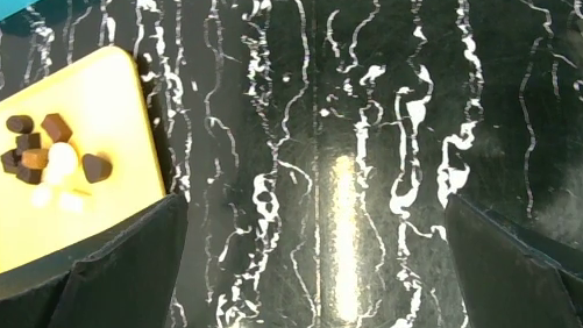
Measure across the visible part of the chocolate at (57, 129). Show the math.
Physical size ≈ 3.7 cm
Opposite edges: (46, 115), (66, 141)
Apparent size = sqrt((66 - 46)^2 + (141 - 115)^2) = 33 px
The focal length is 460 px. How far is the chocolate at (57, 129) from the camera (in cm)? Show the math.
Distance = focal length * physical size / apparent size = 460 * 3.7 / 33 = 51.6 cm
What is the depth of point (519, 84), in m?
0.337
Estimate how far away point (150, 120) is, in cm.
47.6
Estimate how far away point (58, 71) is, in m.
0.509
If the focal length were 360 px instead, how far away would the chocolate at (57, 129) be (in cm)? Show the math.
Distance = focal length * physical size / apparent size = 360 * 3.7 / 33 = 40.4 cm
